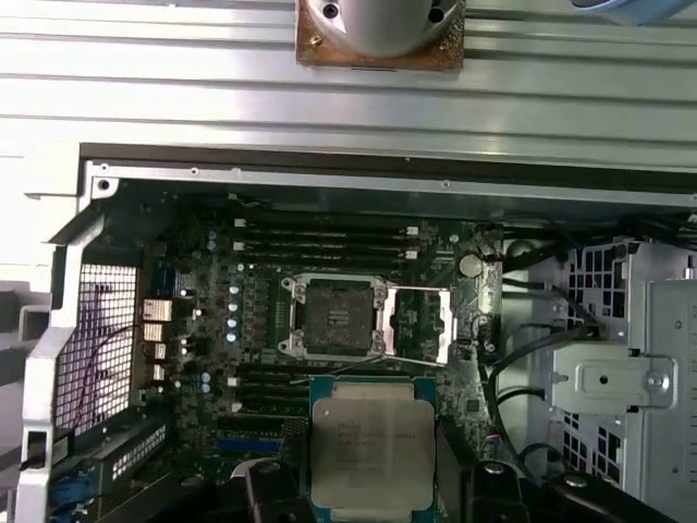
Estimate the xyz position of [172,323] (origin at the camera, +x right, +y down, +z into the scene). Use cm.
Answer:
(-14.7, 4.8, 36.5)

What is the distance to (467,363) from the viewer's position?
0.38 metres

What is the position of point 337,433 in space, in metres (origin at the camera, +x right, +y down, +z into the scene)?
(-0.003, 0.058, 0.150)

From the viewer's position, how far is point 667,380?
29.5 centimetres

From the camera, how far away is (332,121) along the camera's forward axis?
16.15 inches

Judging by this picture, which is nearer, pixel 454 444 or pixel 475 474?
pixel 475 474

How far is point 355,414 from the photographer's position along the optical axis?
150mm

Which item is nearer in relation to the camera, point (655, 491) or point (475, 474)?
point (475, 474)

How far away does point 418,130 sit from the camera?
1.344 feet

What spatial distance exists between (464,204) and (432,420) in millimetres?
170

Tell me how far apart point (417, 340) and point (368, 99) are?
230 millimetres

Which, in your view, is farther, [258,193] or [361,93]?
[361,93]

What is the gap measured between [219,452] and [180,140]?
28.8 cm

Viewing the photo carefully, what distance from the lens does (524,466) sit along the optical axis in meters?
0.37

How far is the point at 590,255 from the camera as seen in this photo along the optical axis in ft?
1.17

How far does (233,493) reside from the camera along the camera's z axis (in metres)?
0.11

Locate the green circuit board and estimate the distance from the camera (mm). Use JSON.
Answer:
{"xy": [208, 328], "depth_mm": 380}

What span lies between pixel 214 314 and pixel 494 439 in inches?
10.57
